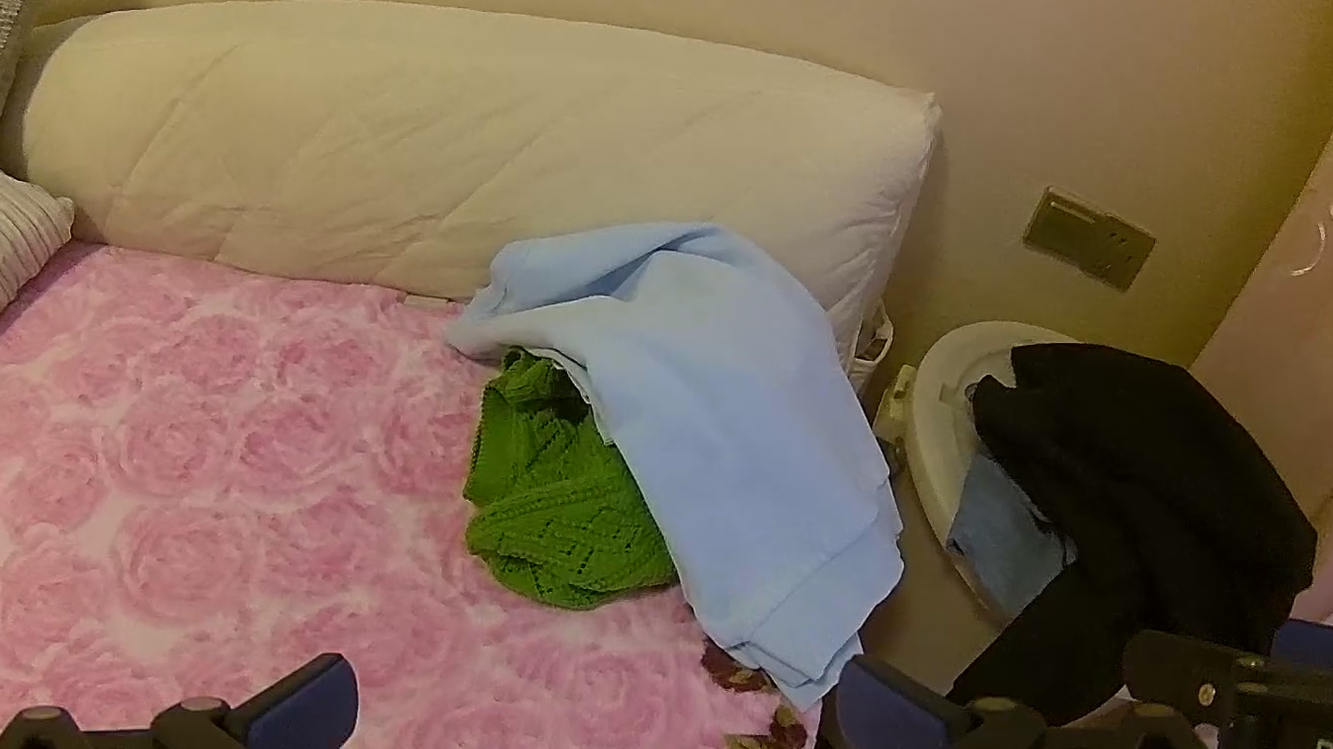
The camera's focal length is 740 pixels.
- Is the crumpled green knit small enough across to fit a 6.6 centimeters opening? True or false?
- false
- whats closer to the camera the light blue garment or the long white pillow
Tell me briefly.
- The light blue garment, by the look of it.
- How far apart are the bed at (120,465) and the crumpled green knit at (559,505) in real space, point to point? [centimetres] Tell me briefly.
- Estimated: 40.1 centimeters.
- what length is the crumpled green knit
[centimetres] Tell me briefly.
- About 19.1 centimeters, I think.
